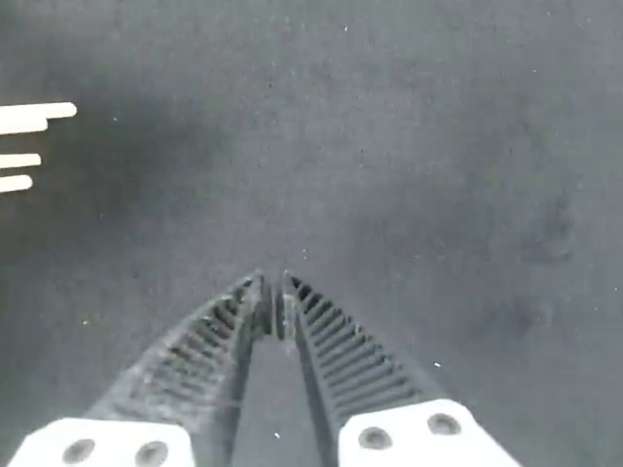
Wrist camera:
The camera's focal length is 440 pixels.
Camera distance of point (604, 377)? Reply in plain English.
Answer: 21.4 cm, roughly.
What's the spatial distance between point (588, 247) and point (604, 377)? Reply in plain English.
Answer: About 6.3 cm.
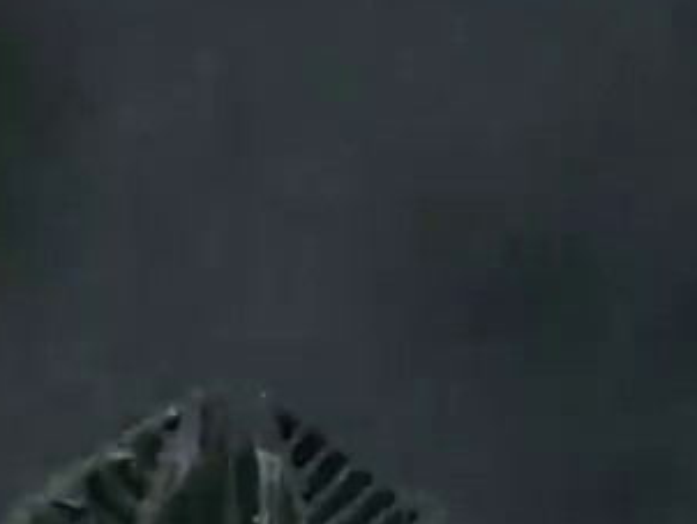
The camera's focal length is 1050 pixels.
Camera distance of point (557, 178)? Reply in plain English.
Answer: 25.8 cm, roughly.
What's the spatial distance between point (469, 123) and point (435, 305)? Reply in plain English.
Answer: About 4.5 cm.
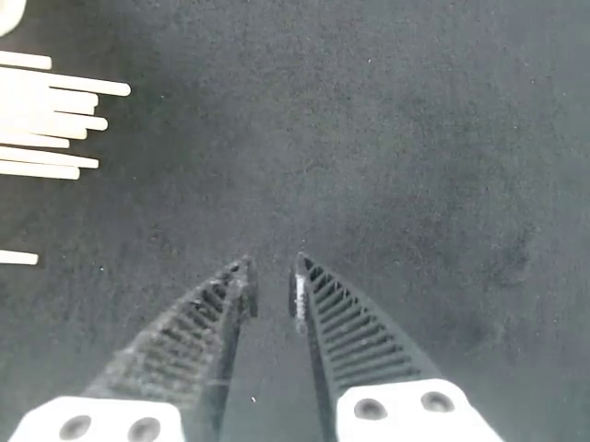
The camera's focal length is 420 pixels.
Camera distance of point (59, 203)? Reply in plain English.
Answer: 19.1 cm, roughly.
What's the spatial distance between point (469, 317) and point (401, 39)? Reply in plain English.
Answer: About 16.2 cm.
